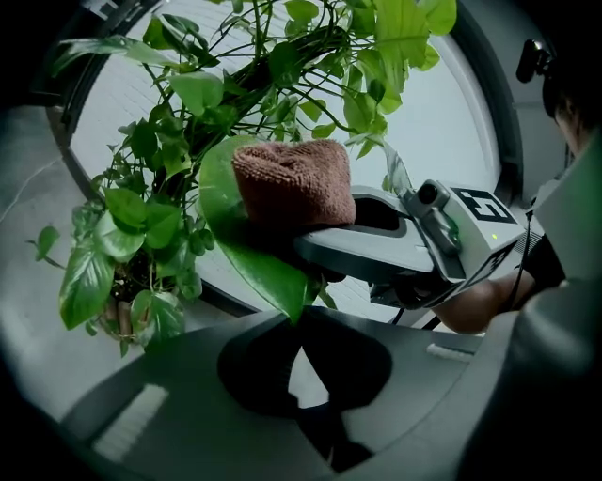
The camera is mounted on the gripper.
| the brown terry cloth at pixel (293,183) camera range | 0.05 metres. |
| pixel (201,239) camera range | 0.32 metres. |
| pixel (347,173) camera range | 0.07 metres. |
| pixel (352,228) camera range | 0.09 metres. |
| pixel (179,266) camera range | 0.27 metres. |
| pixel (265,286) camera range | 0.09 metres. |
